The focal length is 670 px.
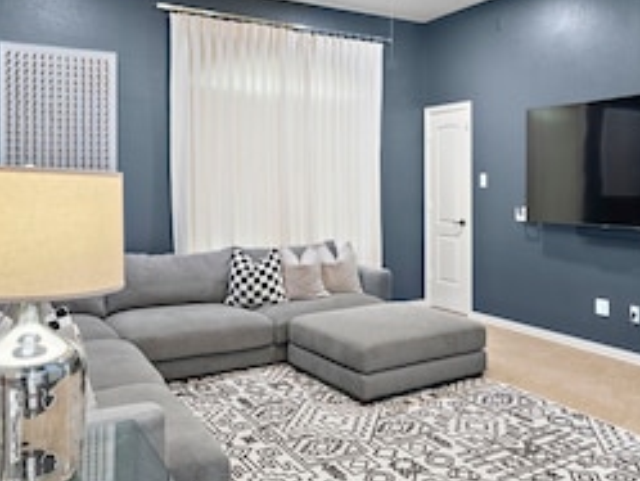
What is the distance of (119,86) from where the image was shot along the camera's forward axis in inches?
208

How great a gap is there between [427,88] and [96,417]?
17.1ft

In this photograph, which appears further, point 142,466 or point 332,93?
point 332,93

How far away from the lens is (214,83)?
5481 mm

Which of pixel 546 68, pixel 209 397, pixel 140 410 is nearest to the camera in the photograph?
pixel 140 410

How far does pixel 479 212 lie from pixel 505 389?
2.41 m

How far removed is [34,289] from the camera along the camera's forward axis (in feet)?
4.98

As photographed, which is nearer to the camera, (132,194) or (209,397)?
(209,397)

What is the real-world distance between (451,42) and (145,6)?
9.08 feet

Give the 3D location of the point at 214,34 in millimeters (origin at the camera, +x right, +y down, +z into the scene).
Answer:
(-817, -1695, 5448)

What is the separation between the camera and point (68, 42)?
5095 mm

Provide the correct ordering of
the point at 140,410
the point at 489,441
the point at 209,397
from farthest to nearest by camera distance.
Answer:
the point at 209,397, the point at 489,441, the point at 140,410

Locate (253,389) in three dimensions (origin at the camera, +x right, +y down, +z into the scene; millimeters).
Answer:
(-356, 860, 4111)

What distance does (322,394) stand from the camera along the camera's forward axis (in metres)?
3.95

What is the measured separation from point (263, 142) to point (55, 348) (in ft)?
13.6

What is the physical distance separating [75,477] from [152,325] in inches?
106

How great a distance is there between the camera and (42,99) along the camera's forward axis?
505cm

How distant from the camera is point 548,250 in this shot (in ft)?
17.2

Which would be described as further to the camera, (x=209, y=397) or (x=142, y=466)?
(x=209, y=397)

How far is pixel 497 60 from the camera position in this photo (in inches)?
221

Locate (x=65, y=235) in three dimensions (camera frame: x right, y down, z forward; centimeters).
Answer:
(-54, -2, 155)

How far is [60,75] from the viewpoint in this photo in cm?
508

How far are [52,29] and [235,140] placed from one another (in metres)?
1.54
